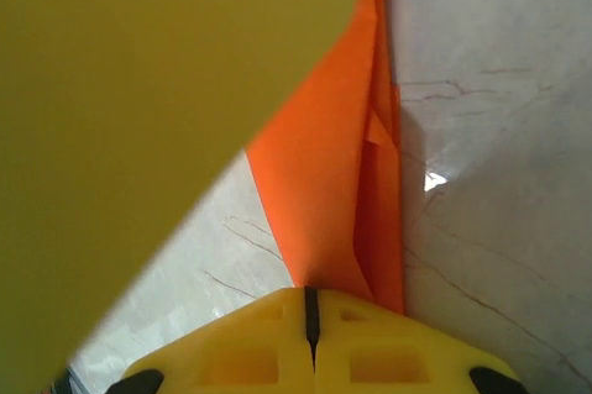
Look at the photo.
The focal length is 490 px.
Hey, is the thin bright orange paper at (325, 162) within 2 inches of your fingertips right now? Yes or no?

yes

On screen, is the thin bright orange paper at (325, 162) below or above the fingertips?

above

